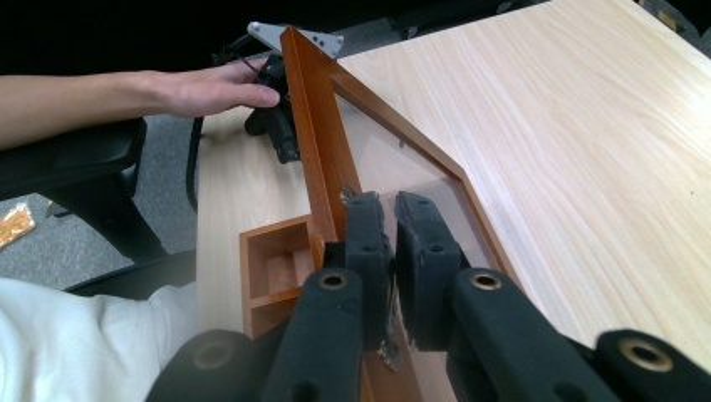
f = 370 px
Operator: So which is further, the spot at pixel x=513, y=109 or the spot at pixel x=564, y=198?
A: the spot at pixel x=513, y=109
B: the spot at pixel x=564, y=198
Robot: A
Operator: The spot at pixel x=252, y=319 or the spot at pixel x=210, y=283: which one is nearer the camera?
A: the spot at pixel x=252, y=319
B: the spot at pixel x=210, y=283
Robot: A
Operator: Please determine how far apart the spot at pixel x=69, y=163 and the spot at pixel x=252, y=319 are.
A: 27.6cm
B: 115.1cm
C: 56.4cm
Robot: A
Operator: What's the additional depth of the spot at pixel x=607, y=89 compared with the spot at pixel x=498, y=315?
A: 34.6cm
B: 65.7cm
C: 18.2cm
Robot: A
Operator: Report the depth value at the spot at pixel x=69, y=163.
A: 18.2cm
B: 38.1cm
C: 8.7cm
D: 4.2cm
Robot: B
